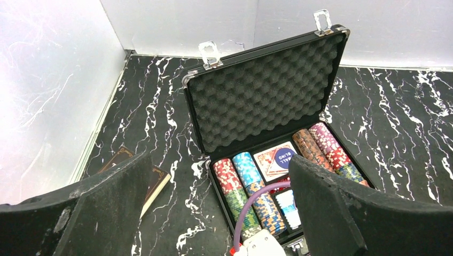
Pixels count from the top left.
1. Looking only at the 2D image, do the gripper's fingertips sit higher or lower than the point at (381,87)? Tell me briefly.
The gripper's fingertips are lower in the 2D image.
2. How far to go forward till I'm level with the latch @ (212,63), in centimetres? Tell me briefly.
Estimated 21.3 cm.
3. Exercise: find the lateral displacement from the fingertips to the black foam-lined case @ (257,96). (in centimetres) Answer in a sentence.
I'd say 6.7 cm right.
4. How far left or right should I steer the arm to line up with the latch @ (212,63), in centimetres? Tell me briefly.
For the latch @ (212,63): 1.2 cm left.
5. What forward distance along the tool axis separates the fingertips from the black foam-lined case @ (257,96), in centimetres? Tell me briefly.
24.0 cm or so.
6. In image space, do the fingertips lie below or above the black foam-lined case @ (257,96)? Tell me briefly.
The fingertips appear below the black foam-lined case @ (257,96) in the picture.
